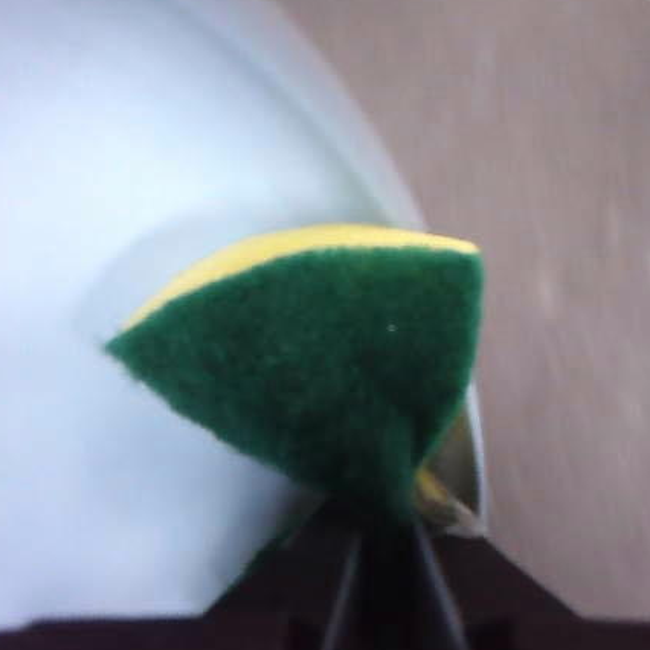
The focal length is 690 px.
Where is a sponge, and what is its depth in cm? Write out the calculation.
Pixel: (321, 357)
Edges: (266, 464), (317, 226)
Size in the image = √((317 - 266)² + (464 - 226)²) = 243 px
Actual size ≈ 4.4 cm
Distance = focal length · actual size / size in the image = 690 · 4.4 / 243 = 12.5 cm
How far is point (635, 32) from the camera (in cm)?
55.6
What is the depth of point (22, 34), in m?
0.180
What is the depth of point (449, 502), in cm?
14.2
